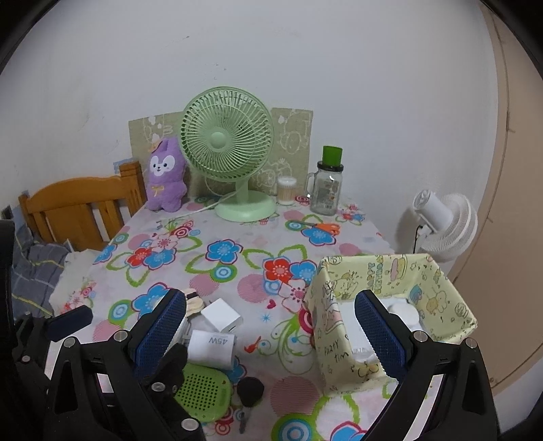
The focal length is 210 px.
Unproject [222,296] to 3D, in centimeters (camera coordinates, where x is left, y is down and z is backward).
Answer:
(7.6, 10.3, -31.7)

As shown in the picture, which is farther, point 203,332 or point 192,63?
point 192,63

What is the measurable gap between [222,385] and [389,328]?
20.8cm

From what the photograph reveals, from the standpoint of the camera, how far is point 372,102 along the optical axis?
1.711ft

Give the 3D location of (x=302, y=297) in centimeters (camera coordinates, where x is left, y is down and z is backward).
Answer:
(-5.3, 10.4, -32.1)

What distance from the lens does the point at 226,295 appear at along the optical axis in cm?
32.1

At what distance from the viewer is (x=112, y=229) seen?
2.159ft

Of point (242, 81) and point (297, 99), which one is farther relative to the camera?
point (297, 99)

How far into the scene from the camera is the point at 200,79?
46.4 centimetres

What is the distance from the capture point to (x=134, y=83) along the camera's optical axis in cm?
42.7

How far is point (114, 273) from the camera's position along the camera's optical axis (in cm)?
33.5

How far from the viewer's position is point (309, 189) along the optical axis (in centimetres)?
67.5

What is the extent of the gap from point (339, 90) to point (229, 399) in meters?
0.748

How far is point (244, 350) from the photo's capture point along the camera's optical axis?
0.788 ft

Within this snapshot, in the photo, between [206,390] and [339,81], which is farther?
[339,81]

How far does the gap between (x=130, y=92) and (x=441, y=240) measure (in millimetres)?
1163

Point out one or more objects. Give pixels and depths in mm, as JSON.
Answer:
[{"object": "white cube adapter", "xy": [221, 315], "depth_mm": 261}, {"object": "black car key", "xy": [250, 392], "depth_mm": 188}, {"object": "yellow cartoon-print box", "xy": [390, 275], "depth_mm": 270}]

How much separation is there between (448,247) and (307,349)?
0.626m
